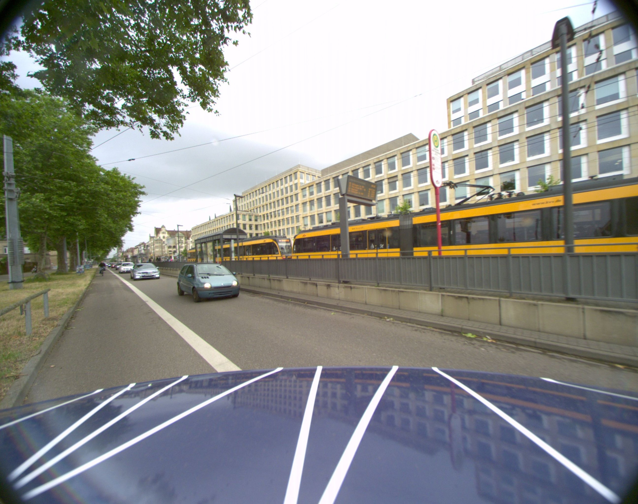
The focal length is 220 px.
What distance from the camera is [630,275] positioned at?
315 cm

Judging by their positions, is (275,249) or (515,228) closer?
(515,228)

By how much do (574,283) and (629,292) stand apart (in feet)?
1.71

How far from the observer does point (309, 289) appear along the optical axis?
26.3ft

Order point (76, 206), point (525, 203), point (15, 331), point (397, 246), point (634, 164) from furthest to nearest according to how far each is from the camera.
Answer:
point (634, 164)
point (76, 206)
point (397, 246)
point (525, 203)
point (15, 331)

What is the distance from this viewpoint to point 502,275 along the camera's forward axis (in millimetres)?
4212

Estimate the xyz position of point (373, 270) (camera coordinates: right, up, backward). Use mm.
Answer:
(1484, -446, -6229)

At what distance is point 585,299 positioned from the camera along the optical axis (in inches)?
137

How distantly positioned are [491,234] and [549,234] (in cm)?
195

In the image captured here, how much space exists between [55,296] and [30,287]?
8285 mm

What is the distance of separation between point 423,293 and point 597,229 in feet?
27.9

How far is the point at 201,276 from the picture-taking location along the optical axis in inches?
405

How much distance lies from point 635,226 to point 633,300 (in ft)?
26.4

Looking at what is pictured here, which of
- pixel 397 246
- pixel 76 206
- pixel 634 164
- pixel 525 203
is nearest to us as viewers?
pixel 525 203

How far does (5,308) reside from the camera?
8.24m

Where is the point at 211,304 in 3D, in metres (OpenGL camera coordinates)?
(-4.06, -1.86, -8.37)

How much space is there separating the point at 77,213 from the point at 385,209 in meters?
41.1

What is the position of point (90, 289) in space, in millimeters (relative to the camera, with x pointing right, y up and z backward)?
(-14236, -2182, -13904)

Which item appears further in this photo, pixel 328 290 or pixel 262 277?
pixel 262 277

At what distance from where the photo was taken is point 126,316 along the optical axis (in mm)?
6923

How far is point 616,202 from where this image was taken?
7.96 metres

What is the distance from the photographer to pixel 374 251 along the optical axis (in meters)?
15.3

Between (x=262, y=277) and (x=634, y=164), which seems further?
(x=634, y=164)
